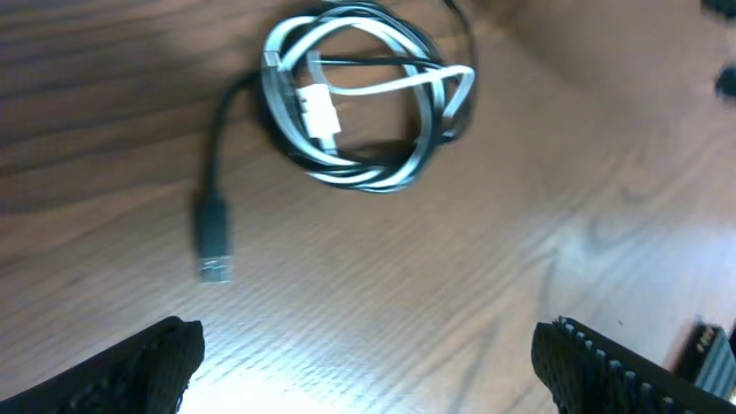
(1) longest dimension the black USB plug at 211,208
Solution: The span of the black USB plug at 211,208 along its longest direction is 0.043 m.
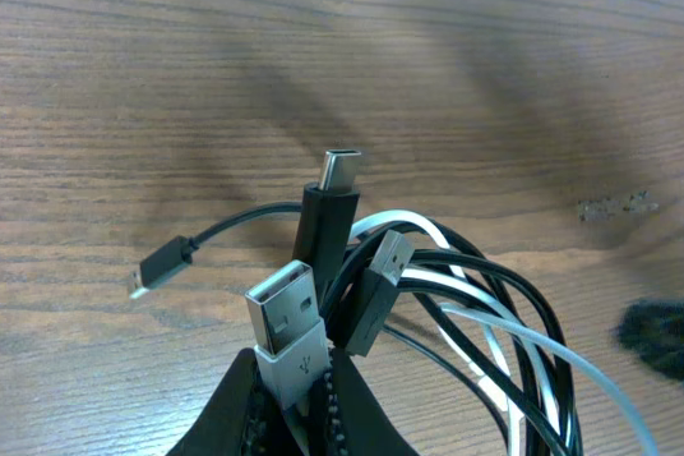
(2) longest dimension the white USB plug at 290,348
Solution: The span of the white USB plug at 290,348 along its longest direction is 0.025 m.
